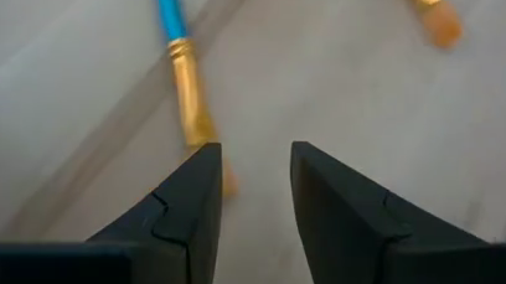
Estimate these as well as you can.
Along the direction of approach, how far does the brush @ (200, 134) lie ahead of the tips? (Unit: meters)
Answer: 0.023 m.
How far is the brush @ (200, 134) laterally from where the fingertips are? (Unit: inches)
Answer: Left by 0.7 in.
